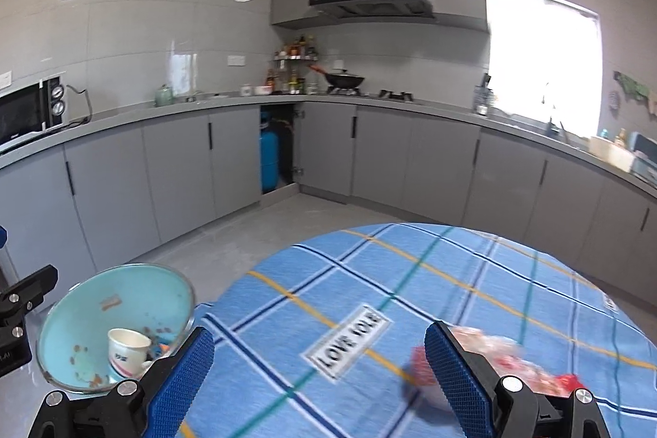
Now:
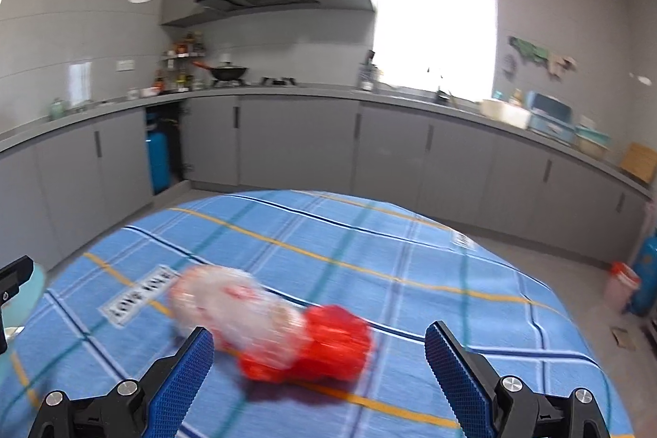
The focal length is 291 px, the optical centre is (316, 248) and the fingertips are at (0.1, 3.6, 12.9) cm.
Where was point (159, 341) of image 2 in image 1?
[391, 402]
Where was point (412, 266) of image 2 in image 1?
[580, 327]
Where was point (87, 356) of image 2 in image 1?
[298, 418]
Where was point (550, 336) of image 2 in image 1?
out of view
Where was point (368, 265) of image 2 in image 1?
[550, 324]
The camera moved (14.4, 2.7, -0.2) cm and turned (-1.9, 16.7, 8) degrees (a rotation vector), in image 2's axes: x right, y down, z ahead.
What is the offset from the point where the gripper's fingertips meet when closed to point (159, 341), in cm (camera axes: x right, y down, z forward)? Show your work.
Same point in image 1: (391, 402)
Lens distortion: too large to triangulate
Depth by eye ≈ 21.0 cm
Right of the camera ≈ -13.2 cm
Down from the camera ≈ 7.8 cm
Offset = (right, down, depth) − fingertips = (-13.2, 7.8, 21.0) − (0.1, 3.6, 12.9) = (-13.3, 4.2, 8.1) cm
Between the fingers? no
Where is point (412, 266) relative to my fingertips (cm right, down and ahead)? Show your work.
Same point in image 1: (580, 327)
Lens distortion: too large to triangulate
Depth by eye ≈ 32.5 cm
Right of the camera ≈ 11.2 cm
Down from the camera ≈ 2.1 cm
Offset = (right, down, depth) − fingertips = (11.2, 2.1, 32.5) − (0.1, 3.6, 12.9) = (11.1, -1.5, 19.6) cm
Between the fingers? no
